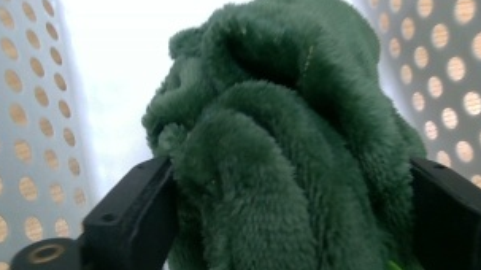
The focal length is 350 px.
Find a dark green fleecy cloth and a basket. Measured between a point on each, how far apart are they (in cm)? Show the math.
Dark green fleecy cloth: at (272, 121), depth ≈ 7.7 cm
Basket: at (43, 38), depth ≈ 15.7 cm
Offset in the image plane ≈ 11.1 cm
Depth offset = 15.7 - 7.7 = 8.0 cm
Straight-line distance = sqrt(offset in the image plane^2 + depth offset^2) = sqrt(11.1^2 + 8.0^2) = 13.7 cm
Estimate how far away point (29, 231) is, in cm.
11.3
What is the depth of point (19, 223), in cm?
11.0
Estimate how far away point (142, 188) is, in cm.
7.5
